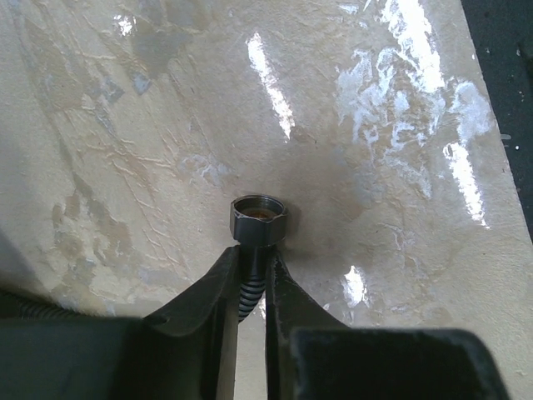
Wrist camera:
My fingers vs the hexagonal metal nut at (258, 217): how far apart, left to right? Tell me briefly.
3 millimeters right to line up with the hexagonal metal nut at (258, 217).
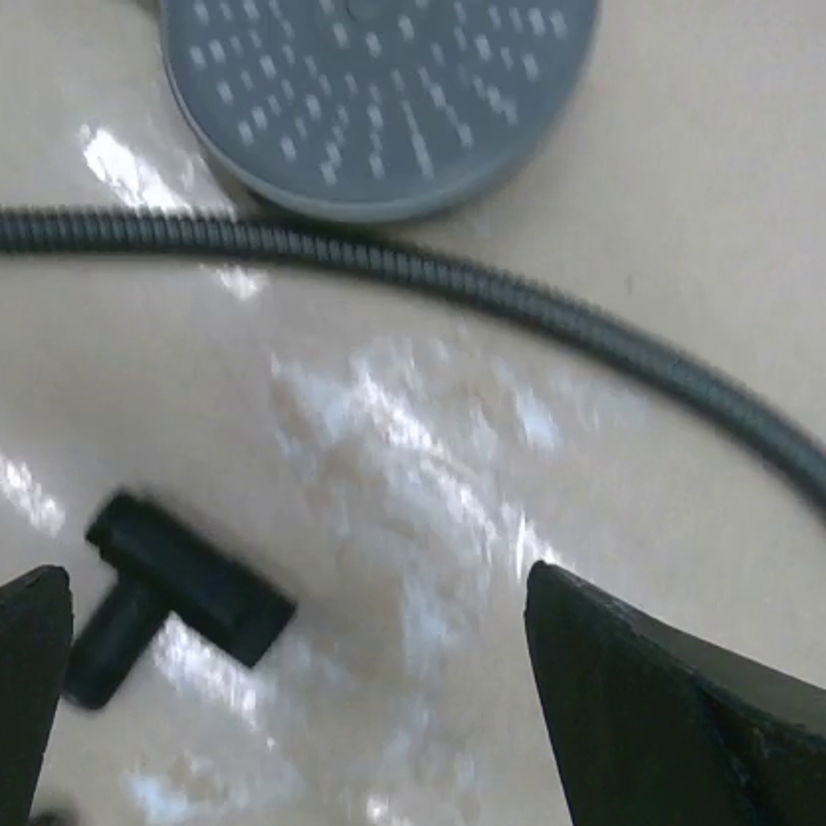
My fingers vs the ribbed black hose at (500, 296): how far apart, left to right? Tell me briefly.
59 millimeters right to line up with the ribbed black hose at (500, 296).
